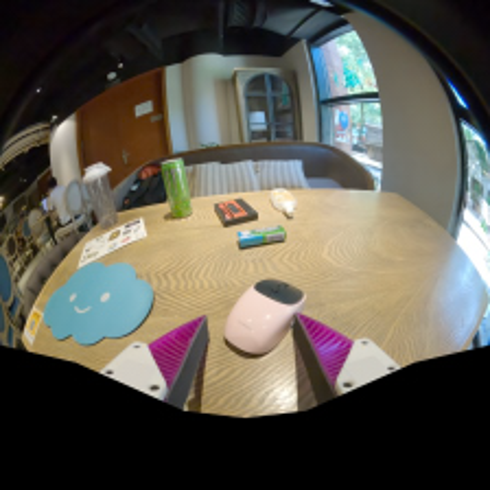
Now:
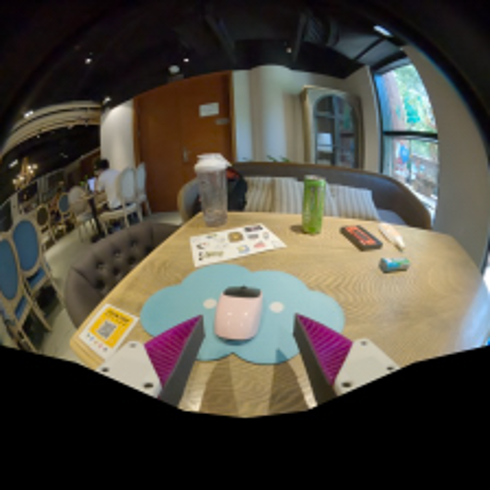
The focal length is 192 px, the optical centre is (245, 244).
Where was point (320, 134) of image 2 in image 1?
[252, 114]
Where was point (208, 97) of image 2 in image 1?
[143, 96]
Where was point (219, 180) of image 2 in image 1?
[102, 186]
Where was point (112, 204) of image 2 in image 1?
[64, 220]
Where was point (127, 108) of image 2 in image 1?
[71, 121]
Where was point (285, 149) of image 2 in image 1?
[218, 134]
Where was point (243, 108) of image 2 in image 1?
[176, 101]
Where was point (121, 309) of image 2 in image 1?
[38, 309]
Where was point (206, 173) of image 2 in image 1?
[91, 183]
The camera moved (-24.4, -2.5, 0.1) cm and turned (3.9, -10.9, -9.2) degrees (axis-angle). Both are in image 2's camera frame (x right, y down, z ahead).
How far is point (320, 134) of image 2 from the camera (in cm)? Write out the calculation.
In image 1: (252, 114)
Lens distortion: too large to triangulate
Depth ~ 209.4 cm
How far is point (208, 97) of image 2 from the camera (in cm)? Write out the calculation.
In image 1: (143, 96)
Lens distortion: too large to triangulate
Depth ~ 238.7 cm
